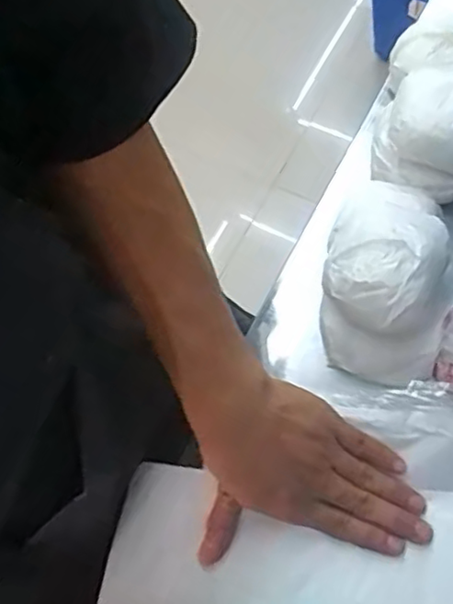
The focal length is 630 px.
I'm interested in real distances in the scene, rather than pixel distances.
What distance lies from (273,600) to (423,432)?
15.1cm

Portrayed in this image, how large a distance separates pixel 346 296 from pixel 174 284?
12.7cm

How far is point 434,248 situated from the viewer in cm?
42.3

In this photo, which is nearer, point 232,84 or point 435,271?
point 435,271

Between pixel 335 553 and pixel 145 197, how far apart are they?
0.281 meters

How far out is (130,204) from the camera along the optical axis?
0.356 metres

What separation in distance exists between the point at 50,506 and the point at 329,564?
7.53 inches

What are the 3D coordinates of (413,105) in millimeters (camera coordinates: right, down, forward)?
(145, -153, 462)

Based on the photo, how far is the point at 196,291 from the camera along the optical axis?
0.375 m

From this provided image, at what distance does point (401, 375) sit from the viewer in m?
0.457

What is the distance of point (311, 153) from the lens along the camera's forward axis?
1768 mm

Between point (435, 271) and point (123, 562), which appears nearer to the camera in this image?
point (435, 271)

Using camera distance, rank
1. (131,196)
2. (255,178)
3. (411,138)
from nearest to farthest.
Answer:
(131,196) → (411,138) → (255,178)

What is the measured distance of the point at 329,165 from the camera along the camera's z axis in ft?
5.749

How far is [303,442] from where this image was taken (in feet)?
1.391

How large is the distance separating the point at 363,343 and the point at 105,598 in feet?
0.778

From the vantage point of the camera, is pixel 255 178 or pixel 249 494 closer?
pixel 249 494

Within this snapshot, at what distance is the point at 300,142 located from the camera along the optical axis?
177.2 cm

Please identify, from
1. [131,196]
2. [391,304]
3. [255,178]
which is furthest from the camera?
[255,178]

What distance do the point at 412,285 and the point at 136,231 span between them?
0.186 metres

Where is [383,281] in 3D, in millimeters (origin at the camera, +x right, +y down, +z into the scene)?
(106, -14, 417)

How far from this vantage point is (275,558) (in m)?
0.468

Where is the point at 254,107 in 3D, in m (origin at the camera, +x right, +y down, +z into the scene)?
(0.078, -0.541, 1.714)
